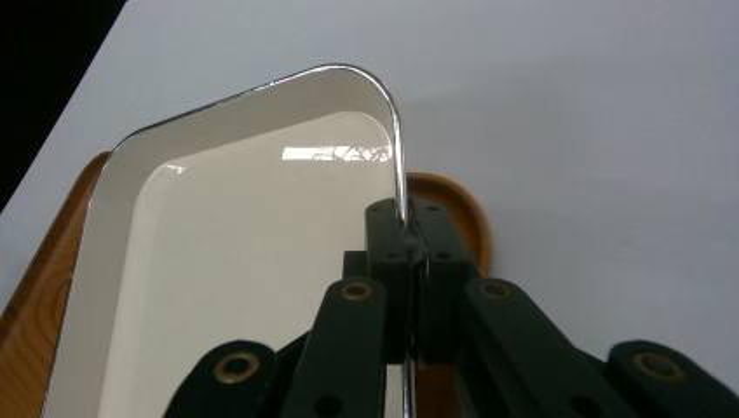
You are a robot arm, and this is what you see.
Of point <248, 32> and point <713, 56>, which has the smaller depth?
point <713, 56>
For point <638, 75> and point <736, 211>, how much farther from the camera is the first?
30 millimeters
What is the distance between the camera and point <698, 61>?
134 millimeters
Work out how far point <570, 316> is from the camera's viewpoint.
124 millimeters
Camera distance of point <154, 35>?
422 millimeters
